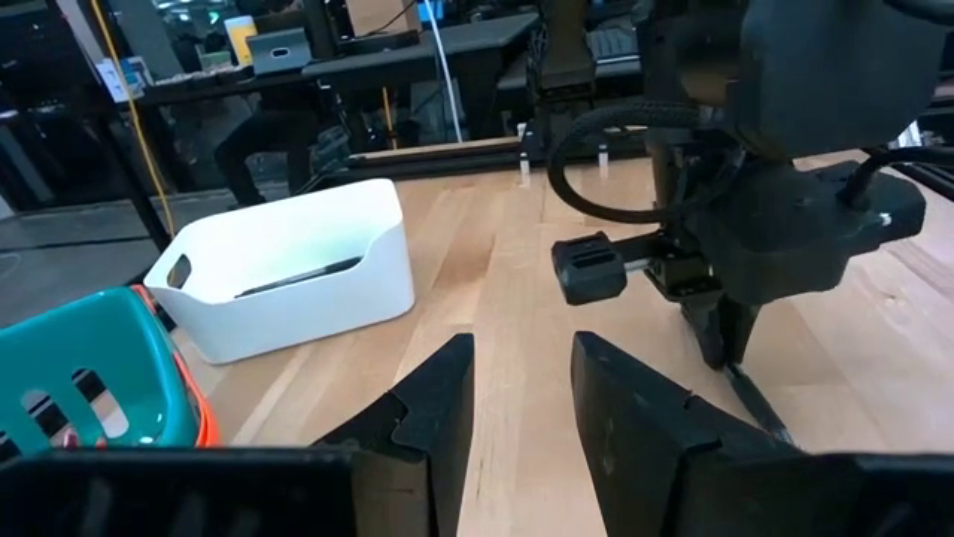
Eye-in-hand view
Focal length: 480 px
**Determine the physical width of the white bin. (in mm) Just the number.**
184

